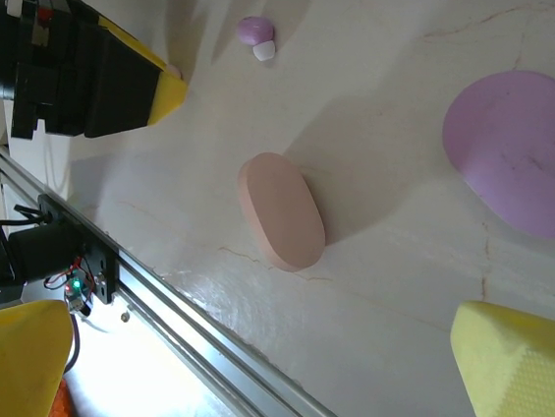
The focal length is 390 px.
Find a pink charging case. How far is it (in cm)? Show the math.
Location: (282, 209)
Opposite edges: (254, 157), (309, 266)
Span in the image = sqrt((309 - 254)^2 + (266 - 157)^2) = 122 px
Real span: about 5.9 cm
Depth = focal length * real span / span in the image = 390 * 5.9 / 122 = 18.9 cm
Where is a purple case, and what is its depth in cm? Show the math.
Location: (514, 152)
Opposite edges: (507, 71), (507, 222)
Span in the image = 222 - 71 = 151 px
Real span: about 5.0 cm
Depth = focal length * real span / span in the image = 390 * 5.0 / 151 = 12.9 cm
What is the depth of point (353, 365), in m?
0.22
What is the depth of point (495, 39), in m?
0.14
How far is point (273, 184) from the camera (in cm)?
18.8
